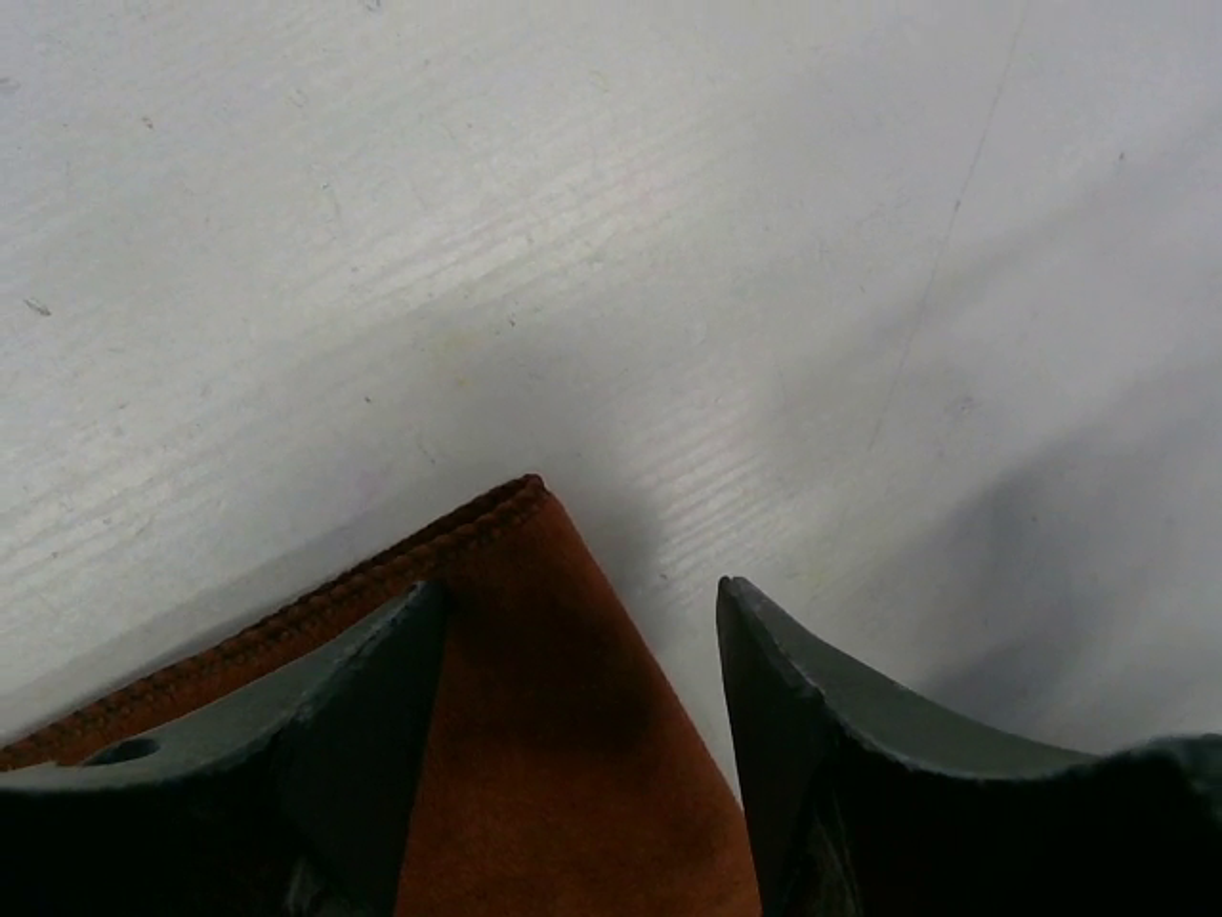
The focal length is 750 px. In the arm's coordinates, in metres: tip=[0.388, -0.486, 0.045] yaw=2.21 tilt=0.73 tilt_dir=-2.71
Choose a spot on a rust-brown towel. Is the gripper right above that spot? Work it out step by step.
Rust-brown towel: pixel (575, 797)
Spot straight below the gripper: (571, 564)
Gap right in the picture ≈ 0.001 m
Gap up in the picture ≈ -0.057 m
Picture right, in the arm's axes = (cos(yaw), sin(yaw)) = (cos(2.21), sin(2.21)) = (-0.597, 0.803)
Picture up, in the arm's axes = (-sin(yaw), cos(yaw)) = (-0.803, -0.597)
Move = gap right * picture right + gap up * picture up = 0.001 * (-0.597, 0.803) + (-0.057) * (-0.803, -0.597) = (0.045, 0.035) m
New position = tip + move = (0.388, -0.486) + (0.045, 0.035) = (0.433, -0.451) m
Distance to move = sqrt(0.045^2 + 0.035^2) = 0.057 m
Lined up (within 0.02 m)? 0.057 >= 0.02, so no
